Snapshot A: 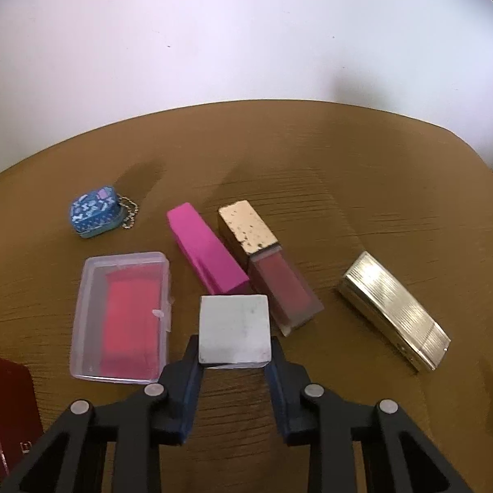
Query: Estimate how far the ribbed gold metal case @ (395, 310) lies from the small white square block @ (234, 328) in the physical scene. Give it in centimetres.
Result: 10 cm.
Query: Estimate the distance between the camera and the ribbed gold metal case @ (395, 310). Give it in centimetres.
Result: 13 cm.
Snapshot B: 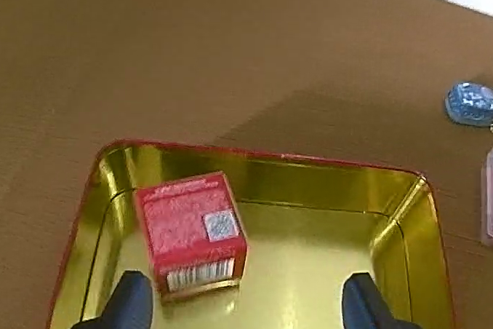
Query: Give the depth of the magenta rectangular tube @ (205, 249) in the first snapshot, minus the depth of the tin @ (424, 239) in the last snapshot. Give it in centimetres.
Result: -11 cm.
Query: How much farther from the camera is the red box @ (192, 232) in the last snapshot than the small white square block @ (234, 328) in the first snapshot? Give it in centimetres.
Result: 11 cm.
